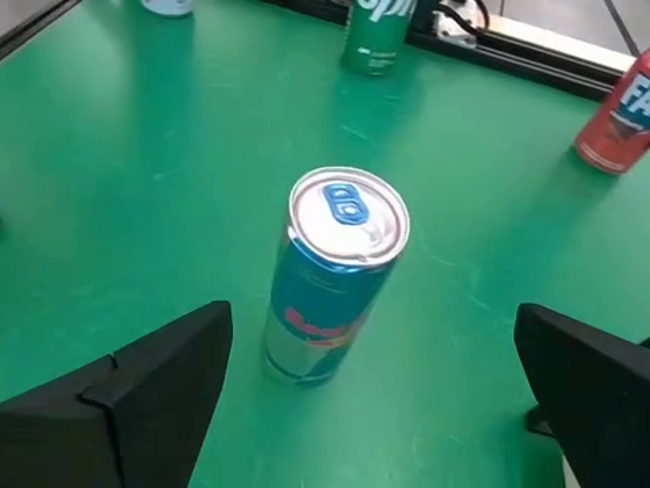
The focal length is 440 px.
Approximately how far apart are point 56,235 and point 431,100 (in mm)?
386

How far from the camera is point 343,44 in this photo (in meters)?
0.52

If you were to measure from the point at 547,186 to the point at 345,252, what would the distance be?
0.35 metres

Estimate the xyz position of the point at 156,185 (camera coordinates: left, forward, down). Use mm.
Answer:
(131, 344, -46)

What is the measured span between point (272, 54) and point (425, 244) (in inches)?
11.04

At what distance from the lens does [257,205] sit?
0.35 m

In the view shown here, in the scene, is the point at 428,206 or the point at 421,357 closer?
the point at 421,357

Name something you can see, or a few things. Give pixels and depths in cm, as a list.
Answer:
- slim can (333, 275): 17.2 cm

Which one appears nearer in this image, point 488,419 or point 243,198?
point 488,419

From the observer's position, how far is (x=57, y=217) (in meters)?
0.31

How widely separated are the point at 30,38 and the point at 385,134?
0.35m

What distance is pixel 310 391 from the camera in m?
0.27

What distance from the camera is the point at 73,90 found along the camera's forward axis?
1.287 ft

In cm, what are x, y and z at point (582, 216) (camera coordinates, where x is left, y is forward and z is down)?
(-25.1, 41.7, -2.7)

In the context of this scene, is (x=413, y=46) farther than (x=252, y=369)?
Yes

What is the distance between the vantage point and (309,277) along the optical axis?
179 mm

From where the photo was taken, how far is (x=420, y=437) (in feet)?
0.85

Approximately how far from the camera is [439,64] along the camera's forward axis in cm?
53.7
